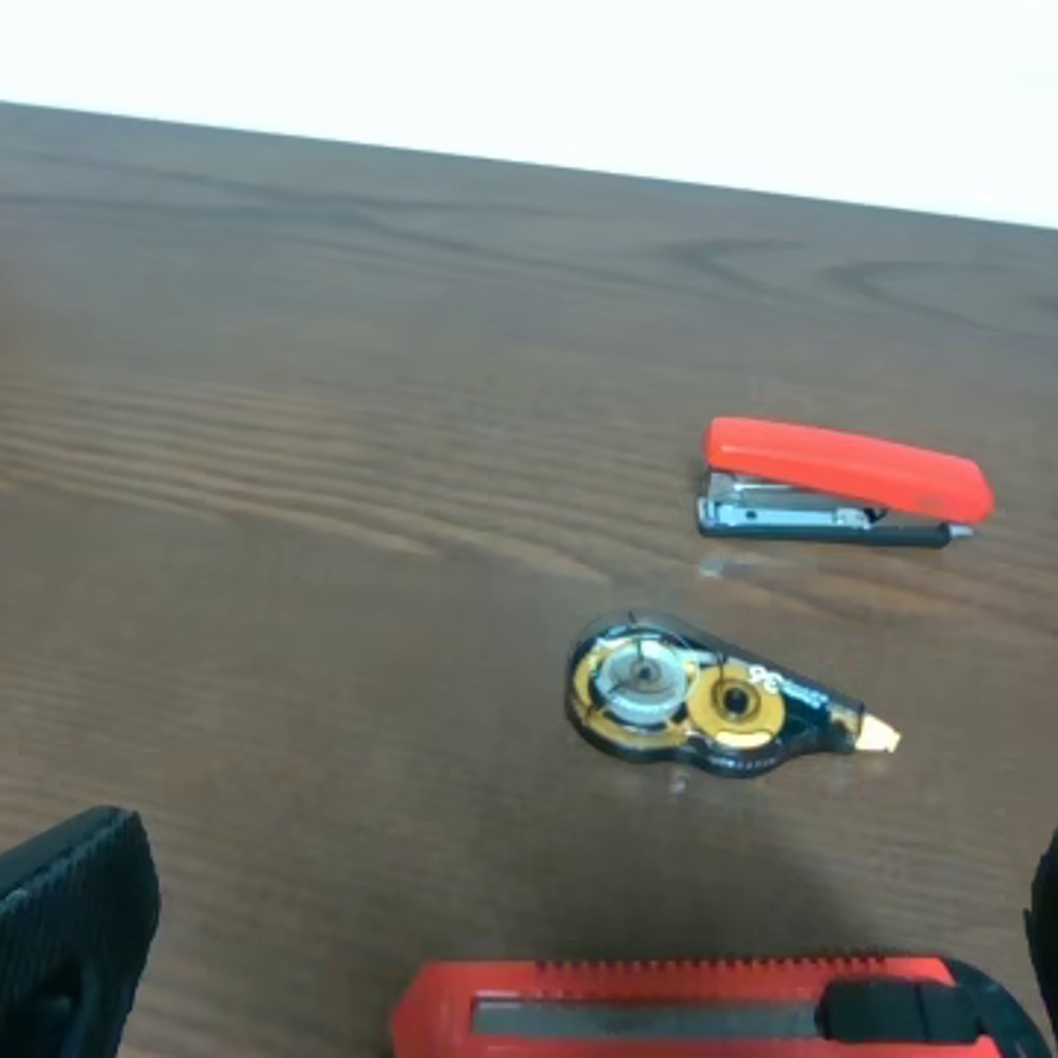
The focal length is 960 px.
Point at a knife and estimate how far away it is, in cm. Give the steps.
Pixel: (686, 1009)
Endpoints: (398, 1005), (1018, 1005)
Size in the image = 1018 − 398 = 620 px
Real size ≈ 14.3 cm
Depth = focal length × real size / size in the image = 960 × 14.3 / 620 = 22.1 cm
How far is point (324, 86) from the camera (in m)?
0.580
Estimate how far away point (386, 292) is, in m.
0.467
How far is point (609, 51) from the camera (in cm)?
54.2
